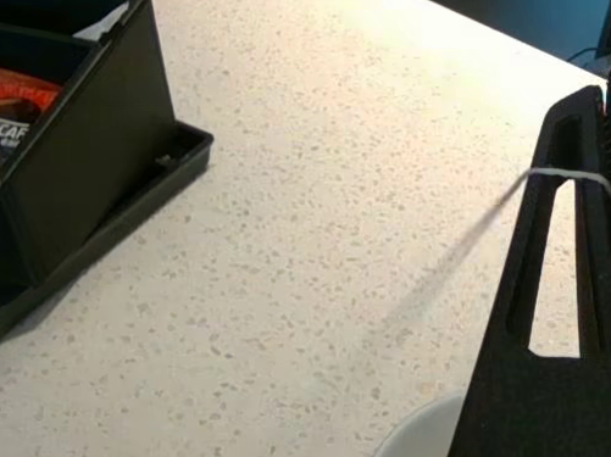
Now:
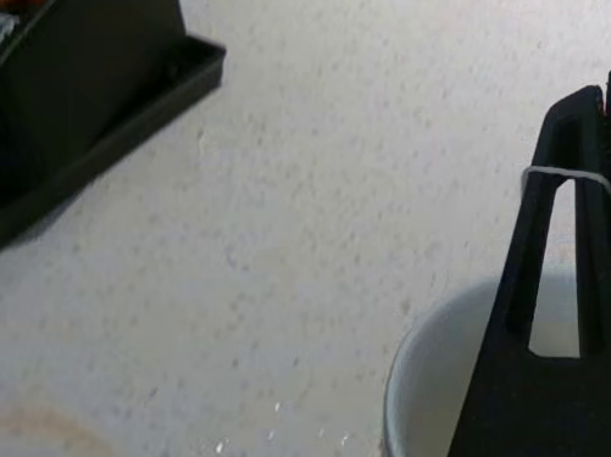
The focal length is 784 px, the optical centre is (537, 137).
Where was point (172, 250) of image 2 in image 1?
[160, 339]
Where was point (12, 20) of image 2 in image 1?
[16, 127]
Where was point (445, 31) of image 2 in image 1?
[420, 110]
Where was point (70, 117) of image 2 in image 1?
[67, 215]
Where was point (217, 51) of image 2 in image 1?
[205, 138]
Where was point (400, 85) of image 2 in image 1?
[376, 168]
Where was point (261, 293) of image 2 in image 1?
[243, 381]
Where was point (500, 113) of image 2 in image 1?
[470, 196]
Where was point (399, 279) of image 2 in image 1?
[371, 366]
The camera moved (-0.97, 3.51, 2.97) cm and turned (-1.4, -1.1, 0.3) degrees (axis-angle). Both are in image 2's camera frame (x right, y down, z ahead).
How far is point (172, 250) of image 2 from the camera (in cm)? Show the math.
Match in image 1: (160, 339)
Lens distortion: small
Without the rotation = (160, 339) rotated by (1.4, 1.1, -0.3) degrees = (182, 319)
Disparity in y = 319 - 250 = 69 px
Pixels from centre = 319 - 137 = 182 px
Depth = (focal length * move down - pixels from centre * move ahead) / disparity = (784 * 3.51 - 182 * 2.97) / 69 = (2751.84 - 540.54) / 69 = 2211.3 / 69 = 32.0 cm
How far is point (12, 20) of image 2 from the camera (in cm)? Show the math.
Match in image 1: (16, 127)
Lens distortion: small
Without the rotation = (16, 127) rotated by (1.4, 1.1, -0.3) degrees = (37, 111)
Disparity in y = 111 - 20 = 91 px
Pixels from centre = 111 - 137 = -26 px
Depth = (focal length * move down - pixels from centre * move ahead) / disparity = (784 * 3.51 - (-26) * 2.97) / 91 = (2751.84 - (-77.22)) / 91 = 2829.06 / 91 = 31.1 cm
